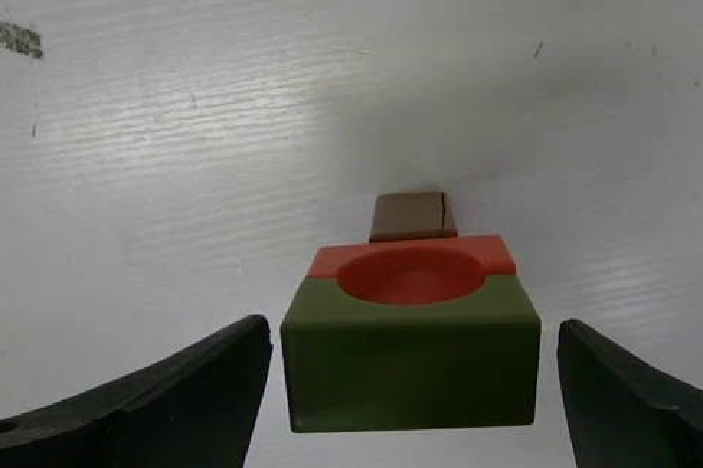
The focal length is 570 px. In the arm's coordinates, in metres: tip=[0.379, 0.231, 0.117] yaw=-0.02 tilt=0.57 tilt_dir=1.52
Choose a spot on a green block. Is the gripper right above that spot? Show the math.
Green block: pixel (370, 367)
Going straight down, the gripper lands at: (411, 331)
Offset right in the picture ≈ -0.008 m
Offset up in the picture ≈ 0.001 m
Picture right, in the arm's axes = (cos(yaw), sin(yaw)) = (cos(-0.02), sin(-0.02)) = (1.000, -0.020)
Picture up, in the arm's axes = (-sin(yaw), cos(yaw)) = (0.020, 1.000)
Move = offset right * picture right + offset up * picture up = -0.008 * (1.000, -0.020) + 0.001 * (0.020, 1.000) = (-0.008, 0.001) m
Target = tip + move = (0.379, 0.231) + (-0.008, 0.001) = (0.371, 0.232) m
Distance to move = sqrt((-0.008)^2 + 0.001^2) = 0.008 m
Lined up (within 0.02 m)? 0.008 < 0.02, so yes
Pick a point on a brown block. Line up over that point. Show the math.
Brown block: pixel (402, 216)
Going straight down, the gripper lands at: (411, 331)
Offset right in the picture ≈ -0.004 m
Offset up in the picture ≈ 0.016 m
Picture right, in the arm's axes = (cos(yaw), sin(yaw)) = (cos(-0.02), sin(-0.02)) = (1.000, -0.020)
Picture up, in the arm's axes = (-sin(yaw), cos(yaw)) = (0.020, 1.000)
Move = offset right * picture right + offset up * picture up = -0.004 * (1.000, -0.020) + 0.016 * (0.020, 1.000) = (-0.004, 0.016) m
Target = tip + move = (0.379, 0.231) + (-0.004, 0.016) = (0.375, 0.247) m
Distance to move = sqrt((-0.004)^2 + 0.016^2) = 0.016 m
Lined up before the move (within 0.02 m)? 0.016 < 0.02, so yes
